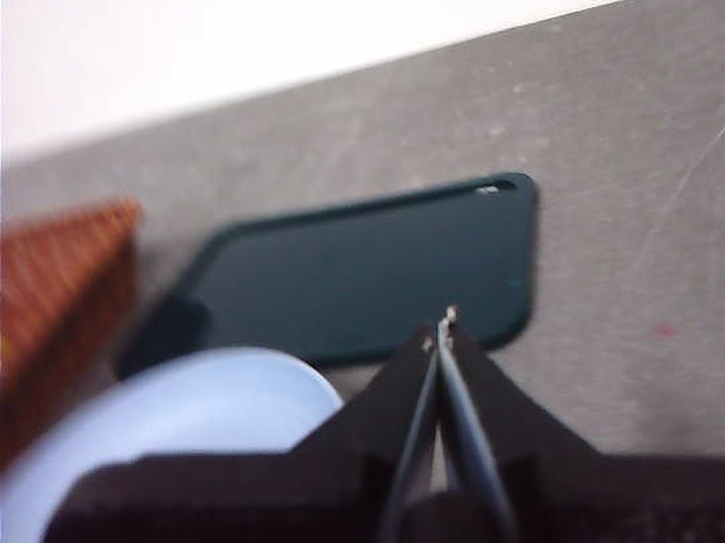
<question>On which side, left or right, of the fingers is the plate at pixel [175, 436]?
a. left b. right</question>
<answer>a.</answer>
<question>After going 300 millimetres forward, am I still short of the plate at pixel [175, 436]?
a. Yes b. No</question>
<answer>b.</answer>
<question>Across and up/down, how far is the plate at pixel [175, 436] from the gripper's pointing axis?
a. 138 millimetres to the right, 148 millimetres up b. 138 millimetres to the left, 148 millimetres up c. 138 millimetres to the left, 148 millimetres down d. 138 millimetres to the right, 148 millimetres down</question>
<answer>c.</answer>
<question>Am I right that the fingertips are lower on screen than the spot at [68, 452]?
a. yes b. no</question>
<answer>b.</answer>
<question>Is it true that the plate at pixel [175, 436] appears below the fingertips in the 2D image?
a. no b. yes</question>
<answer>b.</answer>
